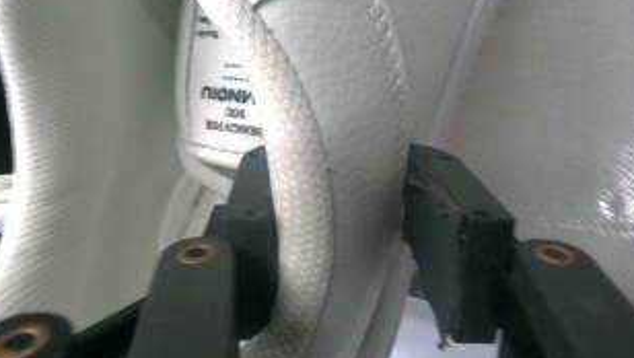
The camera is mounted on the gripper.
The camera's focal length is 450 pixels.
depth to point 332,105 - 8.0 cm
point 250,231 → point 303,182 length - 1.3 cm
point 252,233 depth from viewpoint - 8.0 cm
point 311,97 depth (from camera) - 7.8 cm
